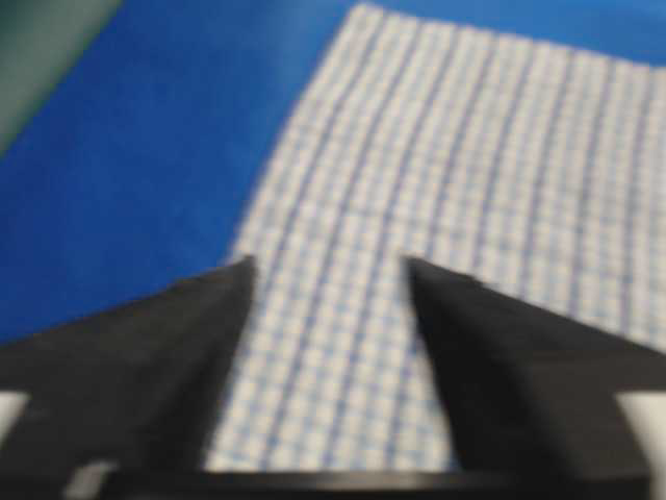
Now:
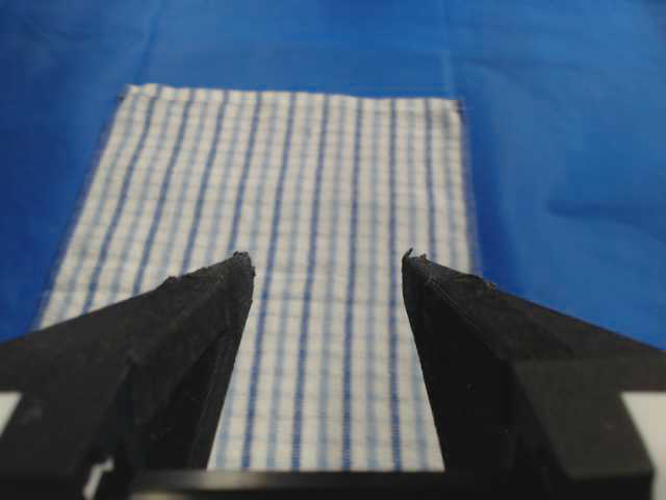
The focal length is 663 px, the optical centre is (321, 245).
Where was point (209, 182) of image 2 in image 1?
[424, 124]
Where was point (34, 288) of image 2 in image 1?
[227, 219]
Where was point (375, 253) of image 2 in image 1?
[612, 237]
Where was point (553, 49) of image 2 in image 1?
out of view
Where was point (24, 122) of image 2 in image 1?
[232, 39]
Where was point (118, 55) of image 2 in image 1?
out of view
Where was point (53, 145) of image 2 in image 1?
[260, 67]
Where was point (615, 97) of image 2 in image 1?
out of view
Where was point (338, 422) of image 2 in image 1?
hidden
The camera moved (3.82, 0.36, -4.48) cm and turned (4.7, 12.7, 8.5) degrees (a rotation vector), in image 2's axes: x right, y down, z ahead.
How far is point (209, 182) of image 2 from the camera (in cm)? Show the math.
Match in image 1: (424, 124)
Lens distortion: small
Corrected for the turn = (424, 124) rotated by (-4.7, -12.7, -8.5) degrees = (262, 177)
Disparity in x = 262 - 209 = 53 px
Pixels from centre = 262 - 321 = -59 px
Depth = (focal length × move right - pixels from centre × move ahead) / disparity = (663 × 3.82 - (-59) × (-4.48)) / 53 = (2532.66 - 264.32) / 53 = 2268.34 / 53 = 42.8 cm
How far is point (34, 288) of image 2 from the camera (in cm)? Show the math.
Match in image 1: (227, 219)
Lens distortion: small
Corrected for the turn = (227, 219) rotated by (-4.7, -12.7, -8.5) degrees = (71, 300)
Disparity in x = 71 - 34 = 37 px
Pixels from centre = 71 - 321 = -250 px
Depth = (focal length × move right - pixels from centre × move ahead) / disparity = (663 × 3.82 - (-250) × (-4.48)) / 37 = (2532.66 - 1120) / 37 = 1412.66 / 37 = 38.2 cm
